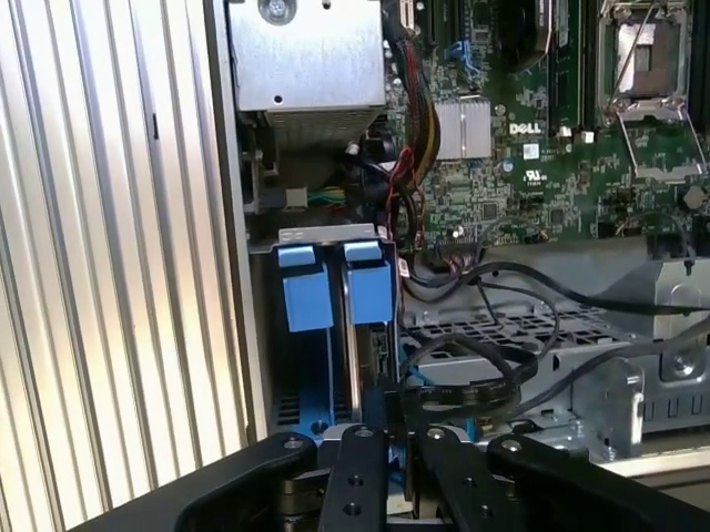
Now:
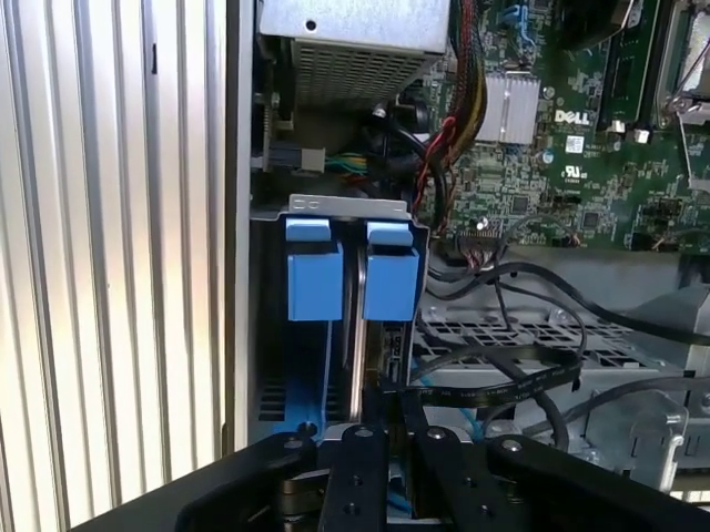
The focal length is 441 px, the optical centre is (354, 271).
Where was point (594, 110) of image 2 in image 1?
[543, 119]
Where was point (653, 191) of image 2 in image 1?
[610, 183]
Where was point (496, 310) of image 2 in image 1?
[484, 308]
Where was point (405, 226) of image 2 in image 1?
[375, 243]
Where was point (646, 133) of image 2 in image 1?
[591, 134]
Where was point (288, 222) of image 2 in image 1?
[280, 252]
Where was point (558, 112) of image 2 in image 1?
[512, 125]
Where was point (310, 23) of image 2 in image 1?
[277, 98]
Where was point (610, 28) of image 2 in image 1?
[537, 53]
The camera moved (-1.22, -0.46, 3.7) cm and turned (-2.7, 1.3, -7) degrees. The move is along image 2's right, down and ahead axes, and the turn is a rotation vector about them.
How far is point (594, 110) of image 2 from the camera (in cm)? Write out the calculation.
In image 1: (543, 119)
Lens distortion: small
Corrected for the turn = (543, 119) rotated by (2.7, -1.3, 7) degrees = (553, 121)
Disparity in x = 553 - 594 = -41 px
Pixels from centre = 553 - 354 = 199 px
Depth = (focal length · move right - pixels from centre · move ahead) / disparity = (441 · (-1.22) - 199 · 3.7) / (-41) = (-538.02 - 736.3) / (-41) = -1274.32 / (-41) = 31.1 cm
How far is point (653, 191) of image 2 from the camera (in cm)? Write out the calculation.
In image 1: (610, 183)
Lens distortion: small
Corrected for the turn = (610, 183) rotated by (2.7, -1.3, 7) degrees = (609, 194)
Disparity in x = 609 - 653 = -44 px
Pixels from centre = 609 - 354 = 255 px
Depth = (focal length · move right - pixels from centre · move ahead) / disparity = (441 · (-1.22) - 255 · 3.7) / (-44) = (-538.02 - 943.5) / (-44) = -1481.52 / (-44) = 33.7 cm
